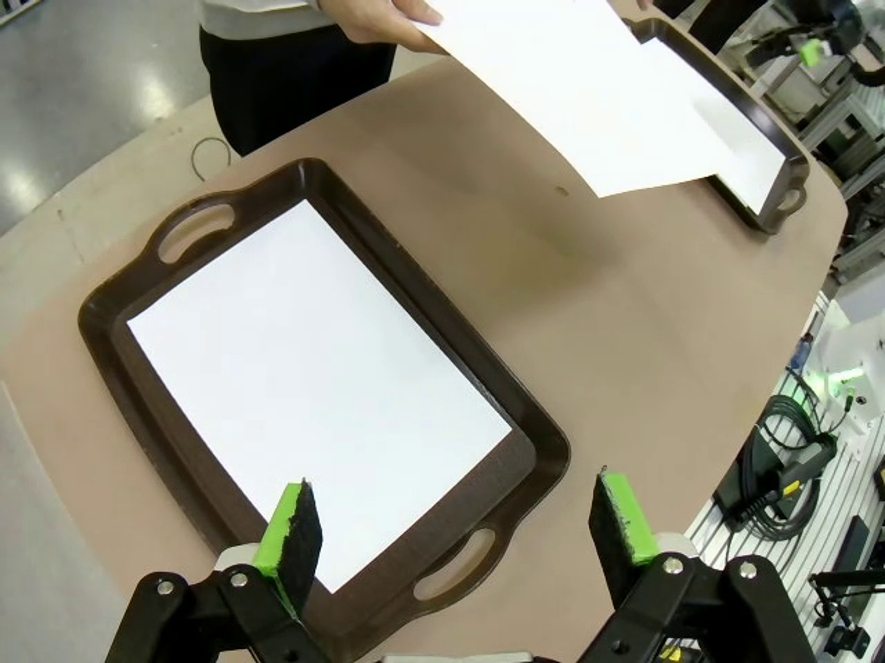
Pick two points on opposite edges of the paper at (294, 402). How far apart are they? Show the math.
Real size ~ 20.8 cm
Opposite edges: (223, 465), (401, 308)
Size in the image = sqrt((401 - 223)**2 + (465 - 308)**2) = 237 px
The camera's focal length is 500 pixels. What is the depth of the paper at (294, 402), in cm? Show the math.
Distance from the camera = focal length * real size / size in the image = 500 * 20.8 / 237 = 43.9 cm
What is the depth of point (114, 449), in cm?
36.5
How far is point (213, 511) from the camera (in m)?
0.365
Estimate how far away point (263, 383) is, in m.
0.406
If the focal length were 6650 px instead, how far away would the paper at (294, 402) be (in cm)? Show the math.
Distance from the camera = focal length * real size / size in the image = 6650 * 20.8 / 237 = 583.6 cm
